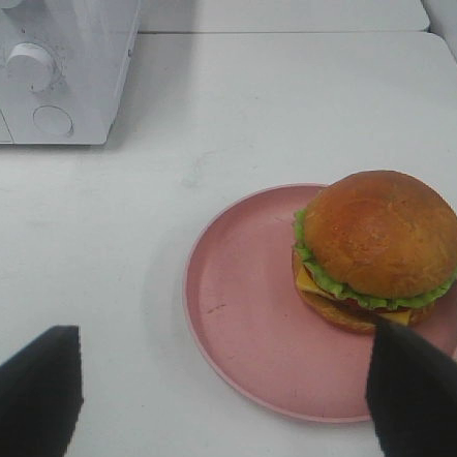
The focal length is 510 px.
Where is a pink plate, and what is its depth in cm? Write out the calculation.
Pixel: (245, 295)
Endpoints: (238, 201), (310, 418)
Size in pixels = sqrt((310 - 238)^2 + (418 - 201)^2) = 229 px
Physical size ≈ 18.4 cm
Distance from the camera = focal length * physical size / size in pixels = 510 * 18.4 / 229 = 41.0 cm
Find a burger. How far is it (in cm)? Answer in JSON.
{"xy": [377, 248], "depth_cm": 33.8}
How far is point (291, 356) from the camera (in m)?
0.380
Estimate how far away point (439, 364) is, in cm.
9.6
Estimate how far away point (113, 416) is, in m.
0.355
